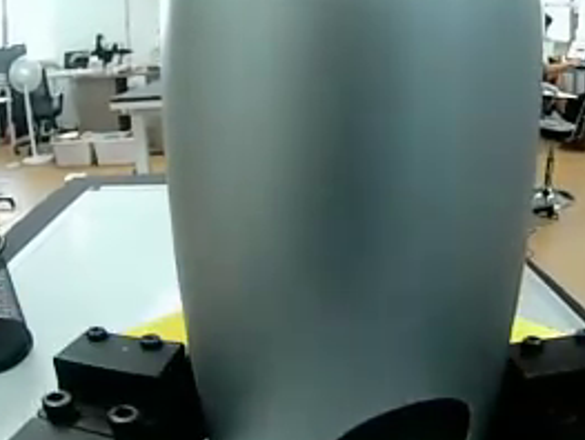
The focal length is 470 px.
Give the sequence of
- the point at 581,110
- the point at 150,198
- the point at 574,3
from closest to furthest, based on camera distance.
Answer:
the point at 150,198
the point at 581,110
the point at 574,3

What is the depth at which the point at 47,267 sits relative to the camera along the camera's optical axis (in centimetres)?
49.4

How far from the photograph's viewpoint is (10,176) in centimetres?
347.5

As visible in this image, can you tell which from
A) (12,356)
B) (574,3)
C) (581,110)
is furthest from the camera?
(574,3)

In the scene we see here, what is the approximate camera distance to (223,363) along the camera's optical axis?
2.94 inches

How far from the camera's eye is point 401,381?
66 millimetres

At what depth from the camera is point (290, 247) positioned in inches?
2.42

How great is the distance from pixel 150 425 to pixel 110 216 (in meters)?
0.622

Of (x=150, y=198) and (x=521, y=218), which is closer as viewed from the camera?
(x=521, y=218)

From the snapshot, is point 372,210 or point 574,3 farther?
point 574,3

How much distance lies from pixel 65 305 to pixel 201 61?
1.416 ft

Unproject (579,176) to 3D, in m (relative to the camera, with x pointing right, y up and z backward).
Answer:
(2.024, 0.241, -2.887)

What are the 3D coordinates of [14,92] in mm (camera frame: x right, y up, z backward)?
(-2835, 1132, -4013)

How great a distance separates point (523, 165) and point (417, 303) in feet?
0.084

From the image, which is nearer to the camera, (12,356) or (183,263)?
(183,263)

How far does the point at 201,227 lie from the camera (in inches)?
2.69

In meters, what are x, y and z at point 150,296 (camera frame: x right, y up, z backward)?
(-0.139, -0.078, -0.443)

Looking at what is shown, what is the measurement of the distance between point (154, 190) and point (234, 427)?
2.343 ft

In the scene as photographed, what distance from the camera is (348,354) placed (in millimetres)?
65

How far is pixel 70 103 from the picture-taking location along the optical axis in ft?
14.827

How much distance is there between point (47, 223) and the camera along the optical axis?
24.62 inches

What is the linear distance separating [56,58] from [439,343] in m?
5.965
